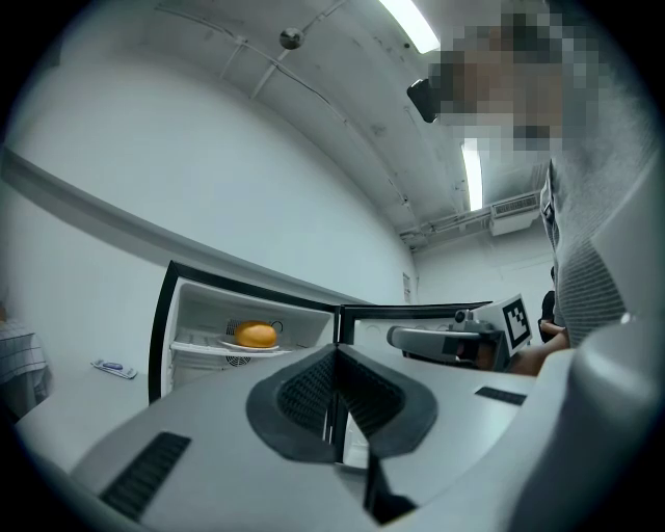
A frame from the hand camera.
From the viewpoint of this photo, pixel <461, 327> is 17.1 cm away.
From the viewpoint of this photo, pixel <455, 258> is 279.8 cm away.
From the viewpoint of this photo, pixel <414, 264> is 337.8 cm away.
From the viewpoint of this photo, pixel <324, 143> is 159.9 cm away.
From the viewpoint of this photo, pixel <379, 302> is 184.7 cm away.
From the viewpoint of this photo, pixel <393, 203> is 237.6 cm away.
